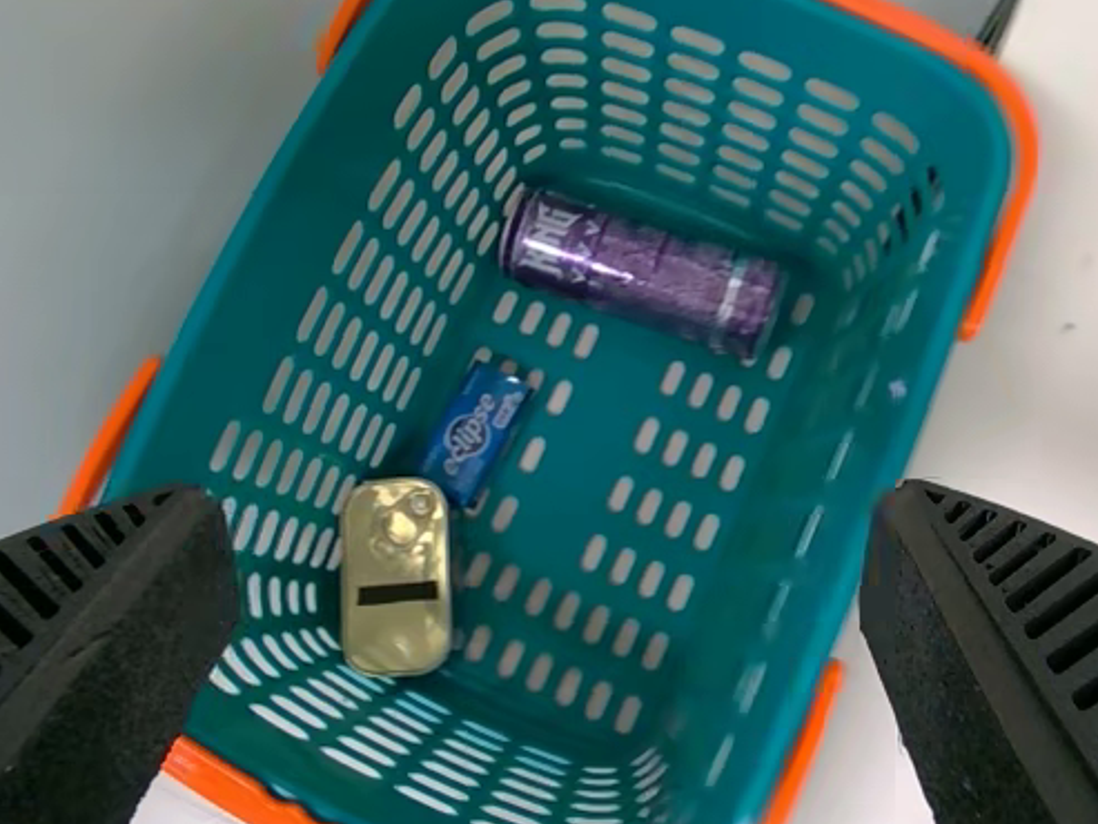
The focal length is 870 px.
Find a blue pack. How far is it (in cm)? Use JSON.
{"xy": [473, 430], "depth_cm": 48.6}
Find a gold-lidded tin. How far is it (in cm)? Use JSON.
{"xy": [395, 520], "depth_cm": 44.9}
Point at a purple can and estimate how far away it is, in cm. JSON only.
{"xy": [707, 292], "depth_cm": 46.3}
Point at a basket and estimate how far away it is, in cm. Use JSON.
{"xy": [573, 793], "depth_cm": 39.7}
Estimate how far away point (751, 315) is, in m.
0.46
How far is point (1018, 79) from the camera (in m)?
0.40
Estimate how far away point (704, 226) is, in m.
0.53
